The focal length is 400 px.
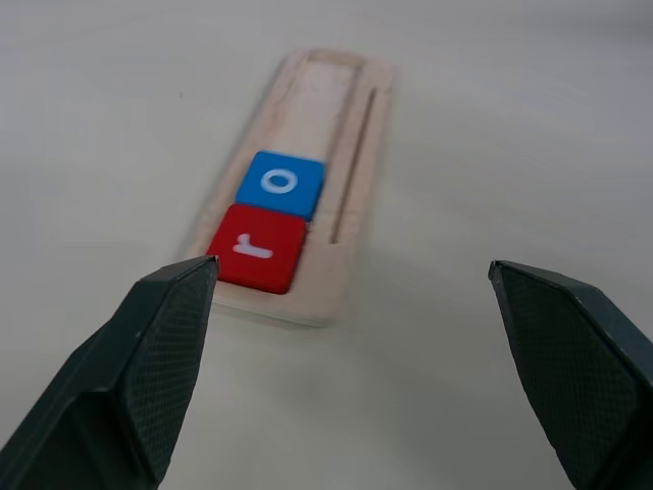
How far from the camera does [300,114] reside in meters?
0.198

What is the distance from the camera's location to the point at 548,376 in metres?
0.075

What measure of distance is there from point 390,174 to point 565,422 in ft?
0.420

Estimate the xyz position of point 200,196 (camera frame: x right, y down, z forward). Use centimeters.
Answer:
(-5.1, -2.1, 16.4)

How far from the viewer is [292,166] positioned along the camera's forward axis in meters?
0.169

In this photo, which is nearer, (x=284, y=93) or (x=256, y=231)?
(x=256, y=231)

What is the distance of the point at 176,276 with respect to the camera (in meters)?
0.078

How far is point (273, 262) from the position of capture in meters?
0.141

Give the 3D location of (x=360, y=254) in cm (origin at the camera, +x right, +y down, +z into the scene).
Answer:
(1.4, 0.3, 15.5)

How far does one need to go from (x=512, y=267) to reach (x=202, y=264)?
0.240 feet

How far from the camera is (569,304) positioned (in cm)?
7.1

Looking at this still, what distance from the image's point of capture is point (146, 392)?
0.203 feet

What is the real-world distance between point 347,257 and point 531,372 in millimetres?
80

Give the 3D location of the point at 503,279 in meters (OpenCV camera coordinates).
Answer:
(0.044, 0.008, 0.097)

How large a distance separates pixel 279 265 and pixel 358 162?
0.066 meters

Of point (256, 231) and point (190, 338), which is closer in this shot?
point (190, 338)

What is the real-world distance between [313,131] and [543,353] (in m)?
0.147

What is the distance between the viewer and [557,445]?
73mm

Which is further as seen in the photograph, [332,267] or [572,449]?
[332,267]

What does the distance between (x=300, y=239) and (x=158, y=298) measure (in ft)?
0.272

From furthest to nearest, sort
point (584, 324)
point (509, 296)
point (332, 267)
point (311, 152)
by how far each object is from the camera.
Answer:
point (311, 152), point (332, 267), point (509, 296), point (584, 324)

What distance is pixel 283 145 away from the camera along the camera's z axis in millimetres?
185

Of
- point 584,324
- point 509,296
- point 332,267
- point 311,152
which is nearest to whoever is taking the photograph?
point 584,324
